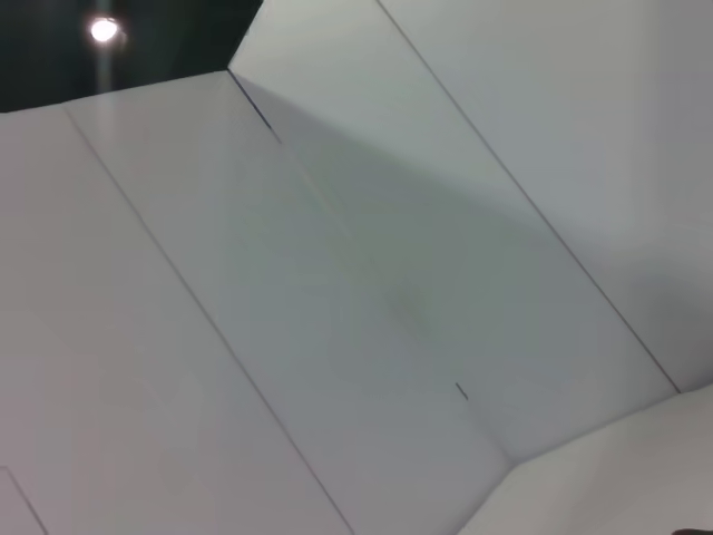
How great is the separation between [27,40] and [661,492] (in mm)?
2631

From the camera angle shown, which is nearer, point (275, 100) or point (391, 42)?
point (391, 42)

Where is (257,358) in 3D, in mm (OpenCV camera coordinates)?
(-184, 152, 1186)

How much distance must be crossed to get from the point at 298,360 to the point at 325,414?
0.108 meters

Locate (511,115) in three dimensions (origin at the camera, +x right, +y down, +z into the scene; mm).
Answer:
(250, -262, 1136)

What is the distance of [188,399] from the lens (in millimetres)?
1097

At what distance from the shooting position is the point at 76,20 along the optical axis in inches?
102.11

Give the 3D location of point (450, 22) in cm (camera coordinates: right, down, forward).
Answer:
(15.0, -42.4, 115.8)

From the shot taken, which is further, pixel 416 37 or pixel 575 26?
pixel 416 37

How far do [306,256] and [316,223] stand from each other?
0.087 m

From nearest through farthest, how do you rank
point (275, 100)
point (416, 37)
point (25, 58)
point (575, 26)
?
point (575, 26)
point (416, 37)
point (275, 100)
point (25, 58)

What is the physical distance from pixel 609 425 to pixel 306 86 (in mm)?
873

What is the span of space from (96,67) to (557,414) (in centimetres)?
226.9

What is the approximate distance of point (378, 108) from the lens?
129.2cm

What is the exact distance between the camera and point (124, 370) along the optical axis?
1.072 metres

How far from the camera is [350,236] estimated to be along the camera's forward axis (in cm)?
140.3

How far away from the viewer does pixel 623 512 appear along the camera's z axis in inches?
33.20

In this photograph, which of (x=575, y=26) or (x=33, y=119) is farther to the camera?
(x=33, y=119)

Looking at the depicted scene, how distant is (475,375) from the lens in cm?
135.7

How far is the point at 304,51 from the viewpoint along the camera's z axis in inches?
53.36

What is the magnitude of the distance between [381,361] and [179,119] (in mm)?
628

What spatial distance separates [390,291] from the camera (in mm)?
1396

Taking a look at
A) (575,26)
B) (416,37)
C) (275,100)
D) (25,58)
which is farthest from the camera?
(25,58)
